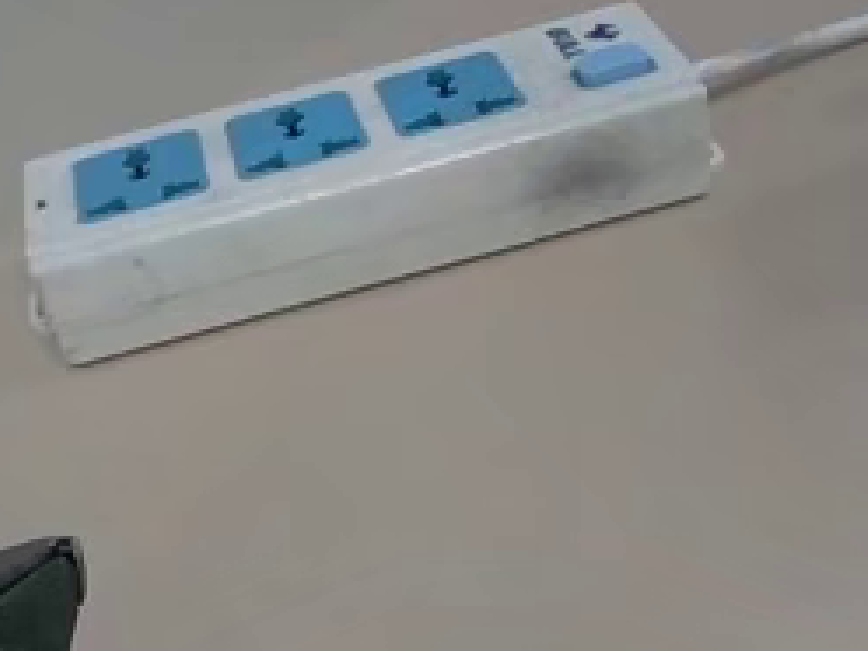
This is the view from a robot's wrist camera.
[request] Please tell me the depth of the power strip @ x=320, y=190 as seen from the camera. I need it in millimetres. Tell me briefly.
[reply] It's about 316mm away.
[request] Measure longest side of the power strip @ x=320, y=190. I need it in millimetres. Tell me briefly.
[reply] My estimate is 161mm.
